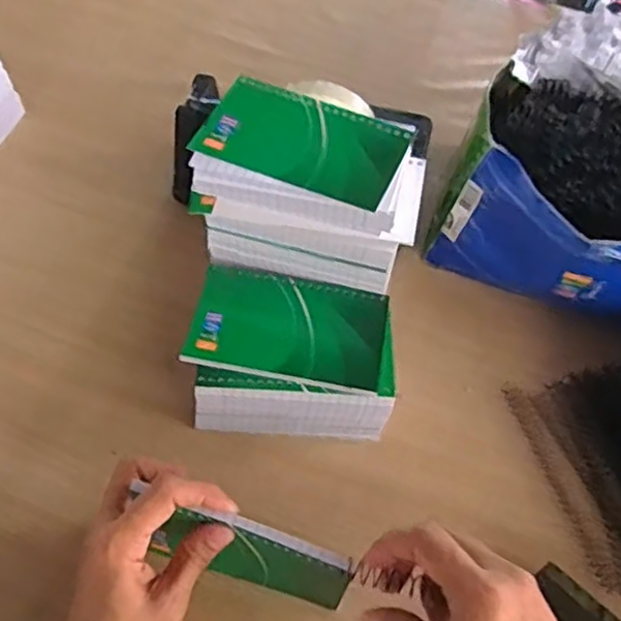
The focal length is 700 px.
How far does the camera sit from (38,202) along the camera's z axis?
2.047 ft

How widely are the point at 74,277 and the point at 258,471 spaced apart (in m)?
0.23

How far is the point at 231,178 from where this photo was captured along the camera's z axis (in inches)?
17.71

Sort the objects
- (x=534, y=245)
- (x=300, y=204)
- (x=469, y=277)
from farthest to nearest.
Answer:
1. (x=469, y=277)
2. (x=534, y=245)
3. (x=300, y=204)

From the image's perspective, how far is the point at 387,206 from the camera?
1.421 feet

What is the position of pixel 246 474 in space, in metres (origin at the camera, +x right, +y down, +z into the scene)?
(-0.044, 0.112, 0.470)

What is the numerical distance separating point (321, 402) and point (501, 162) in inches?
7.96

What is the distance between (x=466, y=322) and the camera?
22.31 inches

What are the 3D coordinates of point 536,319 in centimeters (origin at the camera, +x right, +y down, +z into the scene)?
(18.3, 0.8, 57.3)

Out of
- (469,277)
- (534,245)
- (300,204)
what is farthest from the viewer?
(469,277)

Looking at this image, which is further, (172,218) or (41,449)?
(172,218)

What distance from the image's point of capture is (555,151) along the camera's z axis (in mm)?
488

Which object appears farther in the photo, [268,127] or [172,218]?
[172,218]

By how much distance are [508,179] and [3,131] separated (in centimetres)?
46.3

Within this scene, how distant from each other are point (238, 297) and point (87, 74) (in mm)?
350

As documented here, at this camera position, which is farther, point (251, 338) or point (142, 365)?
point (142, 365)

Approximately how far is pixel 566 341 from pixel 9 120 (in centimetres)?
53.6

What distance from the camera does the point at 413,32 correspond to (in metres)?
0.82

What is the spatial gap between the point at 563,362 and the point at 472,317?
7.7cm

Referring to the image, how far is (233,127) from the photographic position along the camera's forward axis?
46.3cm

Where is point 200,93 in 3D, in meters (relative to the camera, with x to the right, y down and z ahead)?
(-0.089, -0.176, 0.571)

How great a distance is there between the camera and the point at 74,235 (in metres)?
0.61

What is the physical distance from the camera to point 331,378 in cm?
44.8
